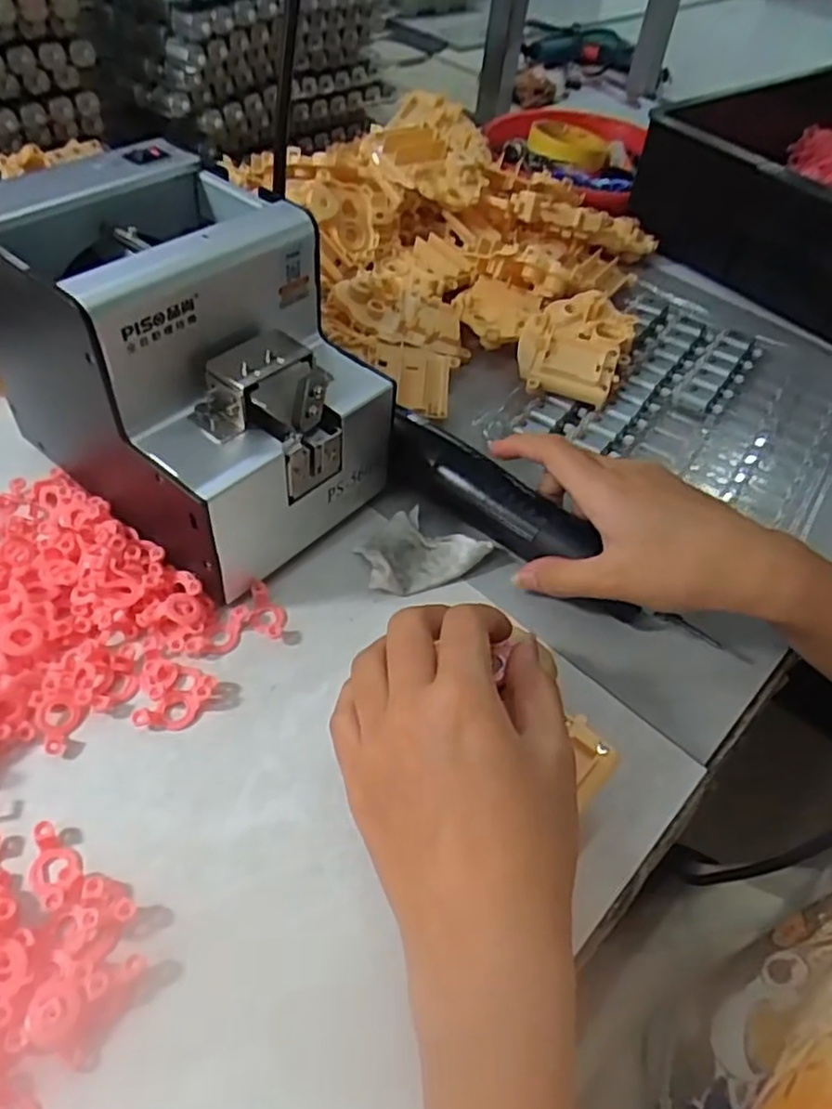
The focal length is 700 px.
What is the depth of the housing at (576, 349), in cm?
47.9
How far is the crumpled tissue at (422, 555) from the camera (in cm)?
38.6
